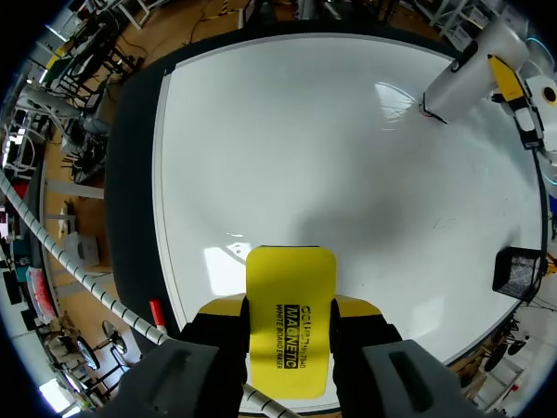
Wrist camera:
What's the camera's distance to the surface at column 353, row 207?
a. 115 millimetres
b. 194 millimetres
b.
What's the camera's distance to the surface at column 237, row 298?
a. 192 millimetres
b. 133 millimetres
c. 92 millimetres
c.
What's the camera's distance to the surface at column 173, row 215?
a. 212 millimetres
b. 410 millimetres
a.
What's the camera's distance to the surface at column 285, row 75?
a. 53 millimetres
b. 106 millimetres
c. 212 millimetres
c.
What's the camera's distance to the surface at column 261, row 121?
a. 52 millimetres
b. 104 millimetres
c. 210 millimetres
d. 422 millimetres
c.
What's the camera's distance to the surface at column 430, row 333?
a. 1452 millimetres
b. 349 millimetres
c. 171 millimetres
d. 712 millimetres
c.
